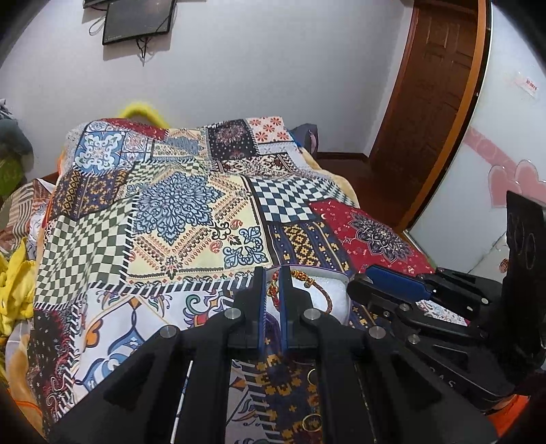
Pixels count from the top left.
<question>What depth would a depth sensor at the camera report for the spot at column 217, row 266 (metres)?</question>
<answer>0.222 m</answer>
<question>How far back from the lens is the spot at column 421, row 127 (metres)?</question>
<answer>1.327 m</answer>
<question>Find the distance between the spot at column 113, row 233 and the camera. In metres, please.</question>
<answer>0.210 m</answer>
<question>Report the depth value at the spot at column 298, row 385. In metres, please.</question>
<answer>0.142 m</answer>
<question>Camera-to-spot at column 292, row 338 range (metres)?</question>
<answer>0.068 m</answer>
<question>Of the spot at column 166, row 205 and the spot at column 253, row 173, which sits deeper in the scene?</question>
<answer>the spot at column 253, row 173</answer>
